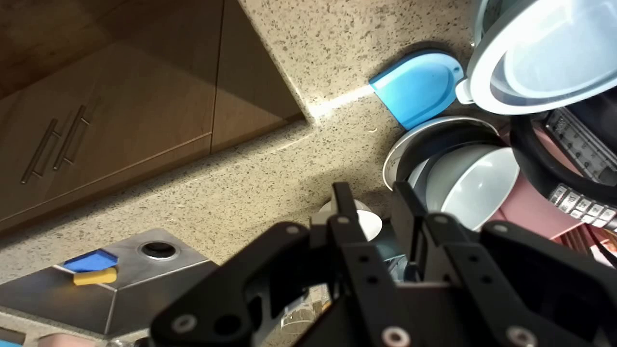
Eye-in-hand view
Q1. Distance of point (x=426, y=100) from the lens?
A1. 47.4 cm

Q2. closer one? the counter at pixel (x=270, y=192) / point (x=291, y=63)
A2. point (x=291, y=63)

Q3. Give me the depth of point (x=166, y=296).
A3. 105.2 cm

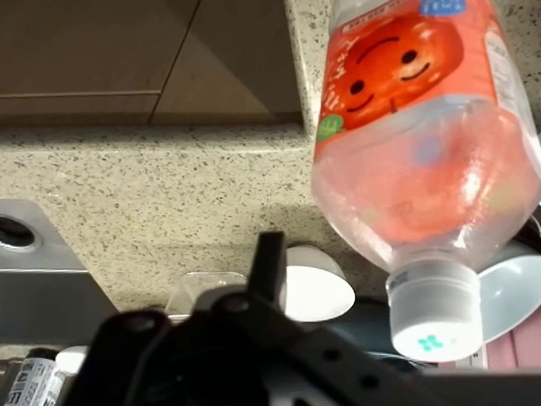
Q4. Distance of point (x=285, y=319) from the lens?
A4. 11.0 cm

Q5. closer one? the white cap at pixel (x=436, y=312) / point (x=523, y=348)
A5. the white cap at pixel (x=436, y=312)

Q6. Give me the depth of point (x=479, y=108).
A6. 18.4 cm

